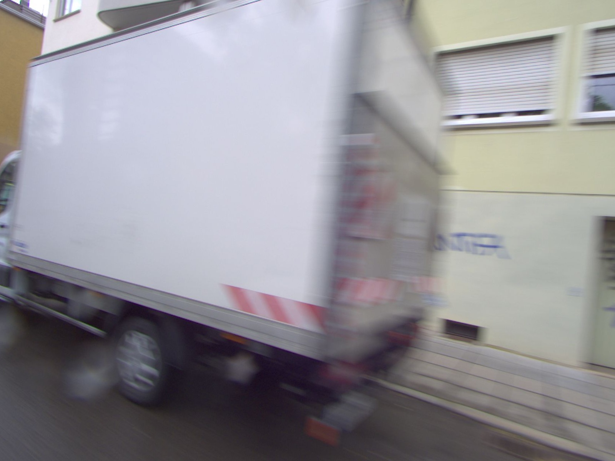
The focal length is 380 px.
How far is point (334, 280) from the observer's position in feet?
7.01

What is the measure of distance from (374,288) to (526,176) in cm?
518

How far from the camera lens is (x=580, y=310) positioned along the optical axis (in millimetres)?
5666

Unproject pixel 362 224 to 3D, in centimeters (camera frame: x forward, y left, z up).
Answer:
(212, -31, 3)

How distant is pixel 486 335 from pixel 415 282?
405 centimetres

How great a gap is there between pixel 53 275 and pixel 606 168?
7460 mm

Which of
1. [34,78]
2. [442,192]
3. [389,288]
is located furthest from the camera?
[34,78]

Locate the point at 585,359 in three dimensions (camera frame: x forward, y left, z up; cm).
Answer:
(565, -429, -190)

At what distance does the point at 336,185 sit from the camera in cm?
218

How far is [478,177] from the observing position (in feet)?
21.8

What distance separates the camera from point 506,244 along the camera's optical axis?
20.7 ft

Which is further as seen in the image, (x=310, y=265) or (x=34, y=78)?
(x=34, y=78)

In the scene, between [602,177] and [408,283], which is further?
[602,177]

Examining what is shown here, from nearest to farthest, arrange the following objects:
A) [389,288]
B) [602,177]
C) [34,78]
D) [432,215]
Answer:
1. [389,288]
2. [432,215]
3. [34,78]
4. [602,177]

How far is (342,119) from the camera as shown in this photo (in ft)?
7.23

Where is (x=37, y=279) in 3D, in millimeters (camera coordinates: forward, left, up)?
(4855, 3379, -598)

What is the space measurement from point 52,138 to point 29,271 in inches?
54.0

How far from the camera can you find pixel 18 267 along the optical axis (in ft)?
13.9

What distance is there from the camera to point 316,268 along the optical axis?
222 centimetres

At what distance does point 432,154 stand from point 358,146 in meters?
1.51

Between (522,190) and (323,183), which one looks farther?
(522,190)

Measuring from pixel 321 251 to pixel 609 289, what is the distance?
598 centimetres

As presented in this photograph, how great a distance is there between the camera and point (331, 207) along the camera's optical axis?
7.21ft
